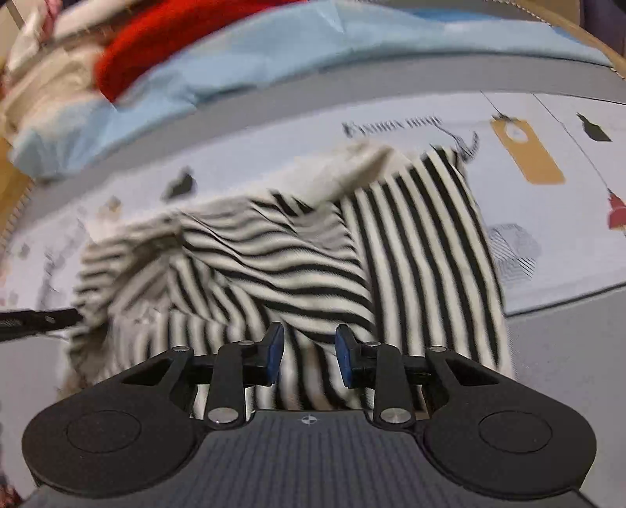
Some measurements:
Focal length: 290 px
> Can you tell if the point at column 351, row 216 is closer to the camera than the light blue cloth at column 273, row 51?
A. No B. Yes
B
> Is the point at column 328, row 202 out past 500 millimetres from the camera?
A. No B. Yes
A
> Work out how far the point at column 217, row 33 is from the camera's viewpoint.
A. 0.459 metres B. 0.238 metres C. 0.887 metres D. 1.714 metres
A
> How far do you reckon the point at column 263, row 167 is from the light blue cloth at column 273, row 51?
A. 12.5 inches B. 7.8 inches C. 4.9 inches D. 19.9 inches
A
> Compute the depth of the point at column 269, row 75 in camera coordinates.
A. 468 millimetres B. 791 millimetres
A
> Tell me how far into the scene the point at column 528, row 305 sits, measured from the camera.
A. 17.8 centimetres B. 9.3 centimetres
A
